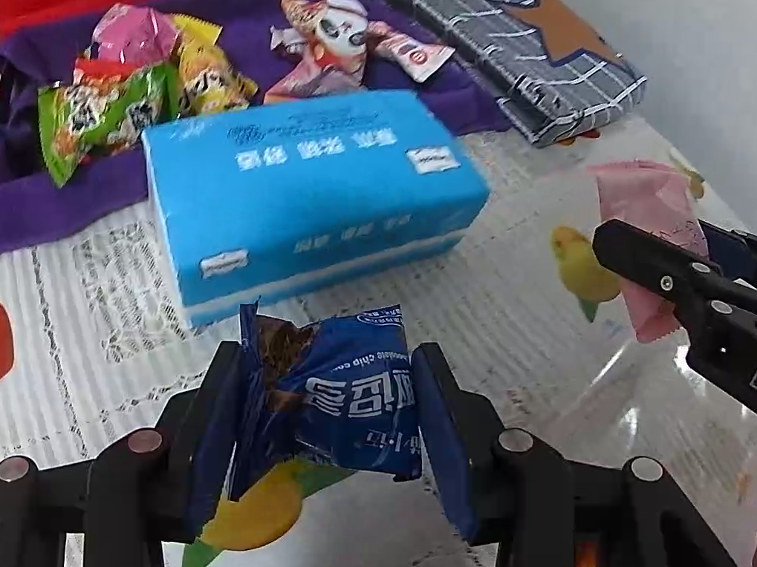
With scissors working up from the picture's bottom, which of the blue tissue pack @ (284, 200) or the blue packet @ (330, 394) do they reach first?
The blue packet

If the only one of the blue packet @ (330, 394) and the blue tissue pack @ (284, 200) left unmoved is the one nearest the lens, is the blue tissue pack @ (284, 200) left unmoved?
No

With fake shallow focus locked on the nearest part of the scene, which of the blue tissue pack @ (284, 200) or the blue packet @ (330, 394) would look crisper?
The blue packet

